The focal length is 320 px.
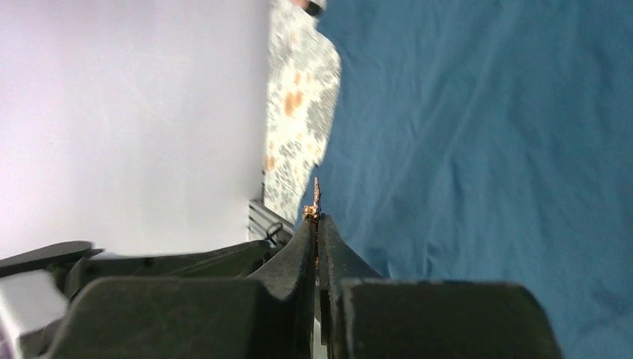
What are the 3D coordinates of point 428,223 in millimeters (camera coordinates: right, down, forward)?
(108, 40, 319)

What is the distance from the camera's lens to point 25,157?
605 mm

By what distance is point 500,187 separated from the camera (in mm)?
259

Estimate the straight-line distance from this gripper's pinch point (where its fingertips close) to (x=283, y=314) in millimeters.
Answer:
103

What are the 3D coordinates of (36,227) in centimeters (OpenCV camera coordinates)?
(-56.1, 8.8, 63.2)

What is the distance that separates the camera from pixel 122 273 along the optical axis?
8.29 inches

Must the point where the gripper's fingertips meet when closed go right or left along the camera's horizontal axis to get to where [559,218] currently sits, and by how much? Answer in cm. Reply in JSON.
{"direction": "right", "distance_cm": 16.8}

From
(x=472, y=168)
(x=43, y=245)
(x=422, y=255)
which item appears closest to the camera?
(x=472, y=168)

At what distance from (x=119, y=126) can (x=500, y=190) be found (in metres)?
0.714

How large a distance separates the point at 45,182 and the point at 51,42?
10.51 inches

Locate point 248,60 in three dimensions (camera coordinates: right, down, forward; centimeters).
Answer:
(-17.4, -29.8, 78.5)

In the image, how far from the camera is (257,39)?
2.580 ft

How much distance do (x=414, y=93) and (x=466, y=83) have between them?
63 mm

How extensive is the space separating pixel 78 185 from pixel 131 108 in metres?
0.190

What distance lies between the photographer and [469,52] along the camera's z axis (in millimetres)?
280

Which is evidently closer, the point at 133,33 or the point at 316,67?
the point at 316,67

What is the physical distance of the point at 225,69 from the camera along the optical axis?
2.501 ft

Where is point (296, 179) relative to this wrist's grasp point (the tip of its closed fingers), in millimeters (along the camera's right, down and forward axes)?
(-41, -26, 447)

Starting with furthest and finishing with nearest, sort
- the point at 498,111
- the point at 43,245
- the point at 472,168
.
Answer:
the point at 43,245, the point at 472,168, the point at 498,111

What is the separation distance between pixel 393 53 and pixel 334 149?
0.160 m

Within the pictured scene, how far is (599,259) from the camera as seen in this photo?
20.1 centimetres

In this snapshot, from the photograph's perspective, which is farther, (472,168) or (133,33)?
(133,33)

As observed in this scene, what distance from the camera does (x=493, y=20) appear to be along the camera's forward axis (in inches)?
10.23

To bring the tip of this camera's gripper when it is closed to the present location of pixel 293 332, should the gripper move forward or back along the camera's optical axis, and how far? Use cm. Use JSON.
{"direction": "back", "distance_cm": 9.5}

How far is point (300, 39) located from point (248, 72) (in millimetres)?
262

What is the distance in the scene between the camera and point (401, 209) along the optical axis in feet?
1.132
